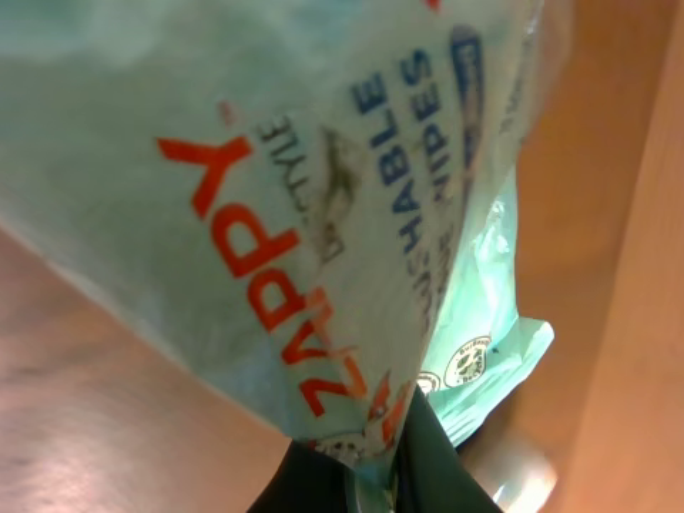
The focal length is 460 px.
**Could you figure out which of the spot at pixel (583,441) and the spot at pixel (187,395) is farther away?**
My answer is the spot at pixel (583,441).

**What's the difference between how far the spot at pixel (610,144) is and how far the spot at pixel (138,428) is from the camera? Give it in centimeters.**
It's 14.4cm deeper.

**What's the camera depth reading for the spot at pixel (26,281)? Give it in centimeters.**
19.6cm from the camera.

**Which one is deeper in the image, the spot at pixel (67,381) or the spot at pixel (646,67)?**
It would be the spot at pixel (646,67).

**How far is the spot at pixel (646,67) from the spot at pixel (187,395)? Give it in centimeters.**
~43.3cm

